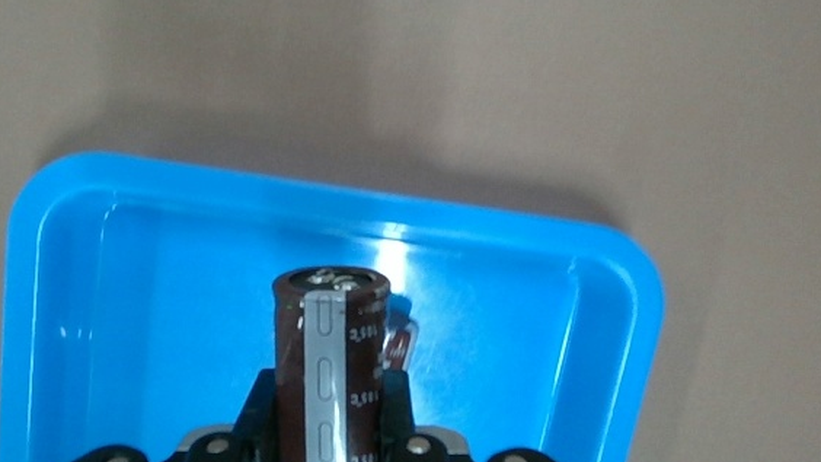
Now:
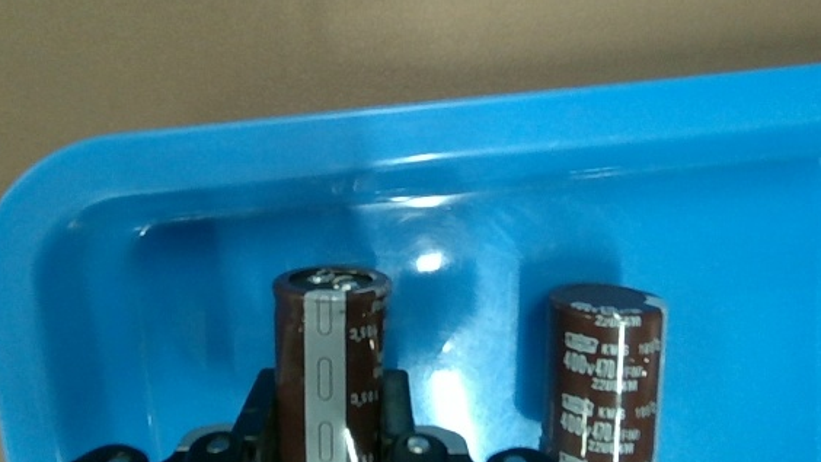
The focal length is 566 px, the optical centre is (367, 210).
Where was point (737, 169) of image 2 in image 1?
[498, 260]
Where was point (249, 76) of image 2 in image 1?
[206, 127]
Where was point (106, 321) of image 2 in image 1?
[81, 255]
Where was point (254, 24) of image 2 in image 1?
[216, 96]
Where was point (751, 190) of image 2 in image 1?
[505, 275]
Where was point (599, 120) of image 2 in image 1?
[391, 215]
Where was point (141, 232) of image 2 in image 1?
[116, 206]
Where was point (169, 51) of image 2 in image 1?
[159, 100]
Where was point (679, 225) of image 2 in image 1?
[454, 285]
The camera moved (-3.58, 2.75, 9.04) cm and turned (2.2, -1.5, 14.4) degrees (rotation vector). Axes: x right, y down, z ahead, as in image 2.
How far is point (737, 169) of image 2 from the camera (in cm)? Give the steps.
Same point in image 1: (498, 260)
Lens distortion: small
Without the rotation = (498, 260) rotated by (-2.2, 1.5, -14.4) degrees = (525, 246)
Parallax in x = 525 - 737 = -212 px
Pixels from centre = 525 - 367 = 158 px
Depth = (focal length * move right - pixels from centre * move ahead) / parallax = (566 * (-3.58) - 158 * 9.04) / (-212) = (-2026.28 - 1428.32) / (-212) = -3454.6 / (-212) = 16.3 cm
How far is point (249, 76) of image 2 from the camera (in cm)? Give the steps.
Same point in image 1: (206, 127)
Lens distortion: small
Without the rotation = (206, 127) rotated by (-2.2, 1.5, -14.4) degrees = (210, 190)
Parallax in y = 190 - 76 = 114 px
Pixels from centre = 190 - 210 = -20 px
Depth = (focal length * move down - pixels from centre * move ahead) / parallax = (566 * 2.75 - (-20) * 9.04) / 114 = (1556.5 - (-180.8)) / 114 = 1737.3 / 114 = 15.2 cm
